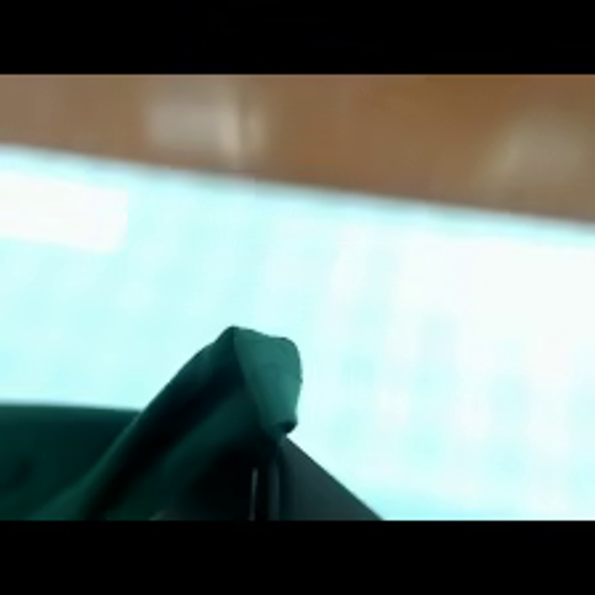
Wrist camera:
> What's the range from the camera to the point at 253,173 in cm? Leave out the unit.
81.0
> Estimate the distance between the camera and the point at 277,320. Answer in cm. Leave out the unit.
70.5
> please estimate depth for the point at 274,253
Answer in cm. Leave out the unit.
75.2
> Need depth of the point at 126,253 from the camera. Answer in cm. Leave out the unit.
76.6
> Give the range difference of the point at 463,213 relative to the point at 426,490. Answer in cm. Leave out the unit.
16.1
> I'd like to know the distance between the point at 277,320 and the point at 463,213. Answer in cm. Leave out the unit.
27.3
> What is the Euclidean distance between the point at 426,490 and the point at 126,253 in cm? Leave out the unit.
45.0
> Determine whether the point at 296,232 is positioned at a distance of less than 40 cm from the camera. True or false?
false
